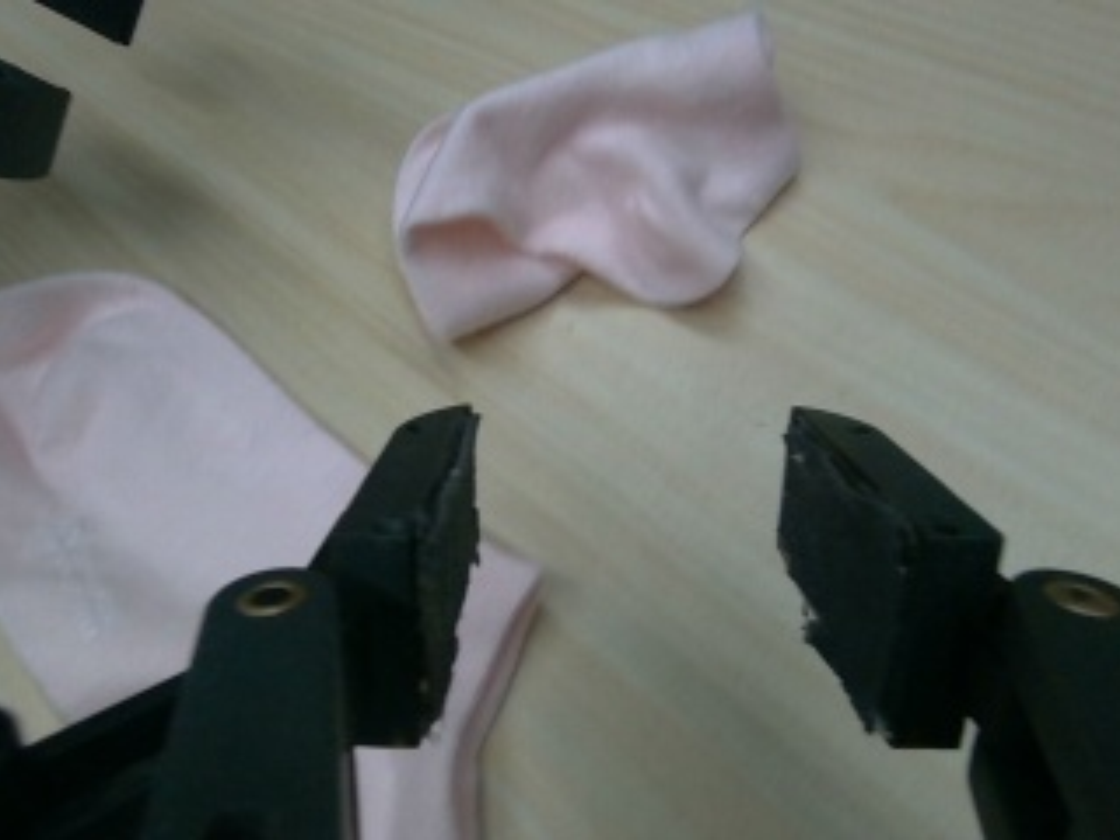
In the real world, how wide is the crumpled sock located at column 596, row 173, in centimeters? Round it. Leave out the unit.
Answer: 5
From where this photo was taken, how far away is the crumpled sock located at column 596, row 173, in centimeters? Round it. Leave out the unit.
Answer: 18
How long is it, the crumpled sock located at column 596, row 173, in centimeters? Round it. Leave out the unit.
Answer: 10
